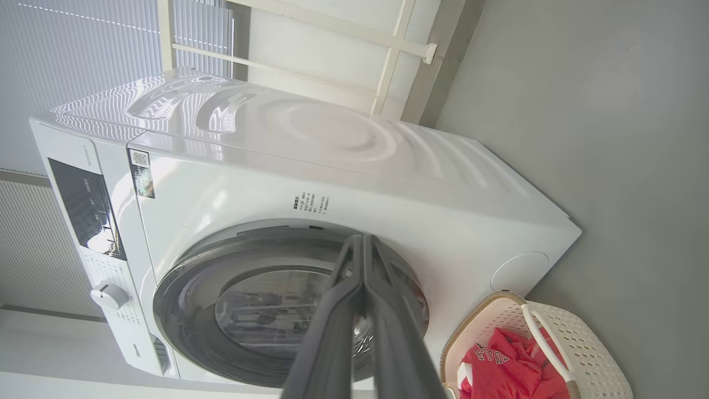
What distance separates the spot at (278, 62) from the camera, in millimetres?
1197 millimetres
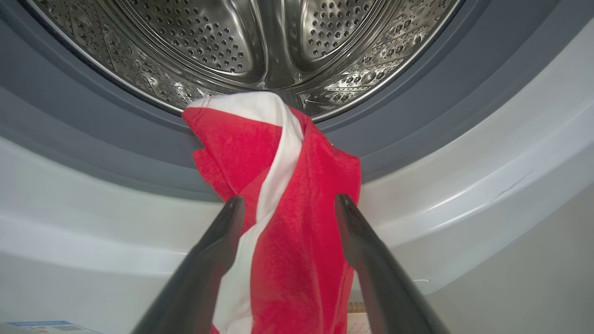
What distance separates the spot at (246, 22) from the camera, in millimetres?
385 millimetres
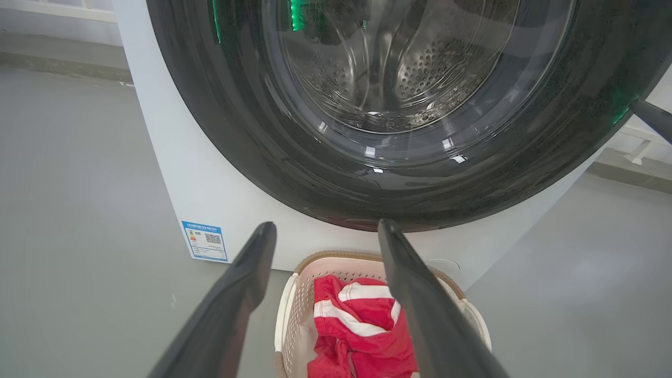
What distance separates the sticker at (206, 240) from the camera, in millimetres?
460 millimetres
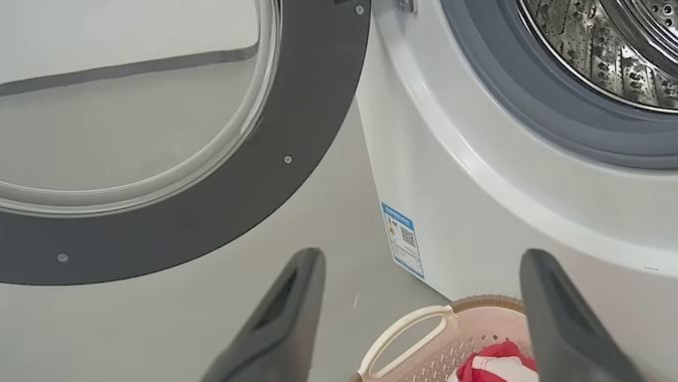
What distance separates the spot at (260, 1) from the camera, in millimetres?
440 millimetres
